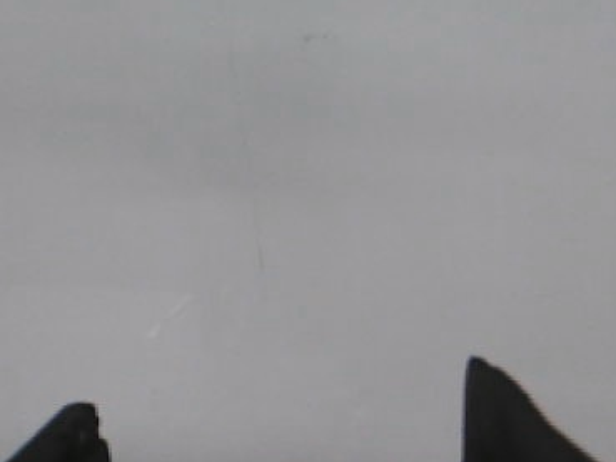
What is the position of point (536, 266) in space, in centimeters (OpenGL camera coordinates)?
(9.7, -1.5, -35.5)

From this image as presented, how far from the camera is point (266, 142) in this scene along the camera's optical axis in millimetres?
328

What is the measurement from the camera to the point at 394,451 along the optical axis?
39.8 centimetres

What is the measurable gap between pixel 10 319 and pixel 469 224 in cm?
20.5

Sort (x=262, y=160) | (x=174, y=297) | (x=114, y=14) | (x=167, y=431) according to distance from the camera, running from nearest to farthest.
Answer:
1. (x=114, y=14)
2. (x=262, y=160)
3. (x=174, y=297)
4. (x=167, y=431)

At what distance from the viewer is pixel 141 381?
14.90 inches

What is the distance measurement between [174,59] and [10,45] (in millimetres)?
62

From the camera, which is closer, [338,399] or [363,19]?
[363,19]

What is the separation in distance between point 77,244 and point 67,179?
0.099 ft

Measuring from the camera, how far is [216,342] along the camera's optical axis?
0.37 meters

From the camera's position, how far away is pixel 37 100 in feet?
1.05

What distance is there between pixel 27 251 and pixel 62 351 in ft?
0.17

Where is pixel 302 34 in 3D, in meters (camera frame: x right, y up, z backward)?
(-0.002, 0.074, -0.310)

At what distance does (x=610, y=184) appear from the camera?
0.34m

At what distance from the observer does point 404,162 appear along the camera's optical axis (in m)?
0.33

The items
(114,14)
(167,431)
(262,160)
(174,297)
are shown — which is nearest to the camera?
(114,14)

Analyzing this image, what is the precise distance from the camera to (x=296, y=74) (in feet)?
1.04

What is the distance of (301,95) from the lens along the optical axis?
321 millimetres

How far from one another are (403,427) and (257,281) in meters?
0.10

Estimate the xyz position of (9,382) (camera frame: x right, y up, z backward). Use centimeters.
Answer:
(-13.9, -7.0, -37.7)

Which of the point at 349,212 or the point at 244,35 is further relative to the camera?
the point at 349,212

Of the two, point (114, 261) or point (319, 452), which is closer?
point (114, 261)

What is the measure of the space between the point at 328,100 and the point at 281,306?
0.10m
